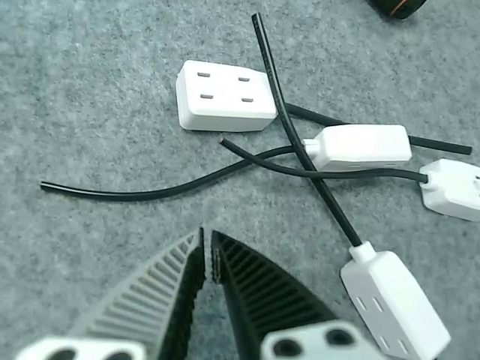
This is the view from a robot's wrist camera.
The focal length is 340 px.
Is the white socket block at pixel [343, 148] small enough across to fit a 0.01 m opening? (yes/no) No
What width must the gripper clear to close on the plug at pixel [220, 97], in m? 0.032 m or so.
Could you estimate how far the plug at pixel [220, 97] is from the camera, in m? About 0.160 m from the camera.
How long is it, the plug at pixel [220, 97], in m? Roughly 0.048 m at its longest.
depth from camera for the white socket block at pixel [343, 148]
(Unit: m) 0.167 m, roughly.
